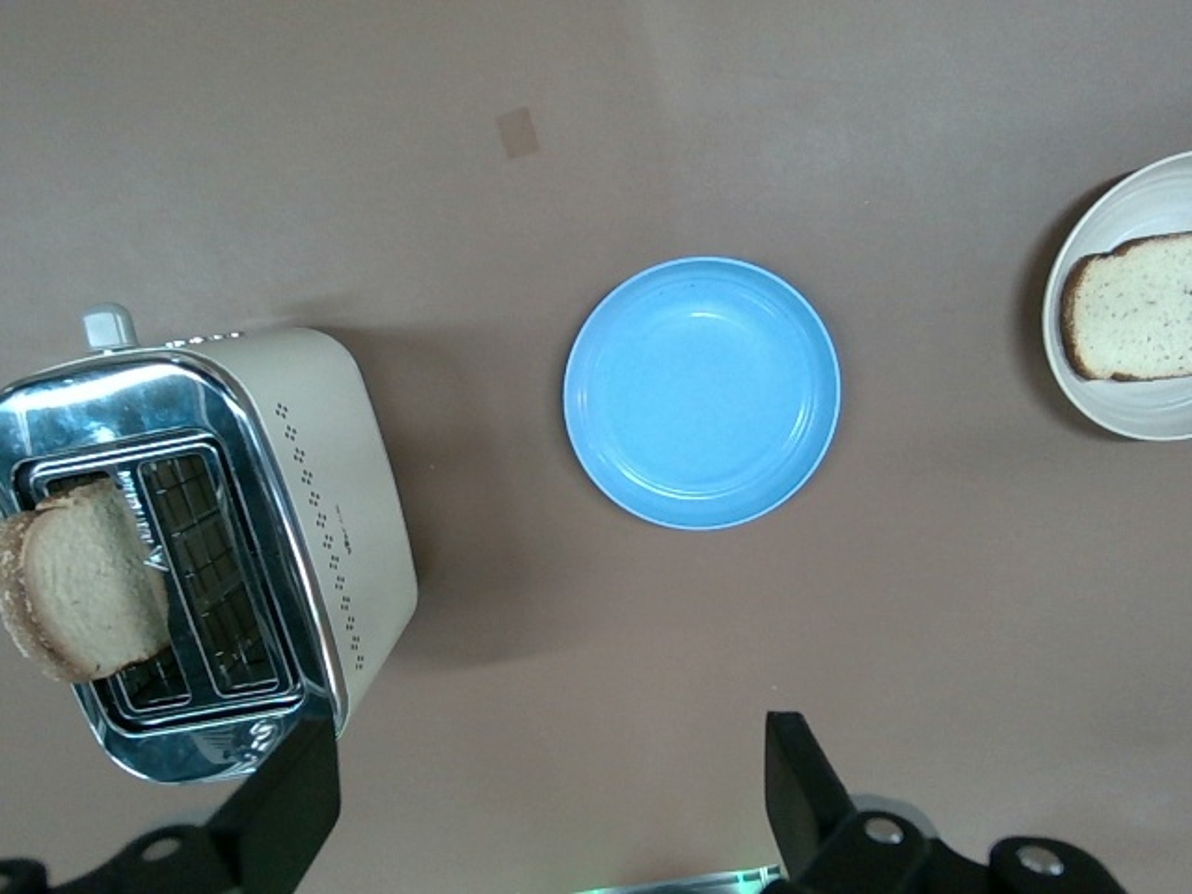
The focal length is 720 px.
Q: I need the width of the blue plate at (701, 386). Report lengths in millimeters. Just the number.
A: 199
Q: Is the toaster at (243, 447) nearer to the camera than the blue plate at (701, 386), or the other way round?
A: toaster
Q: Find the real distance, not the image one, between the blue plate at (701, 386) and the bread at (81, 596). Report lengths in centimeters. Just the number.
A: 40.1
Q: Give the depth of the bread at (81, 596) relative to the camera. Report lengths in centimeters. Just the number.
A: 36.9
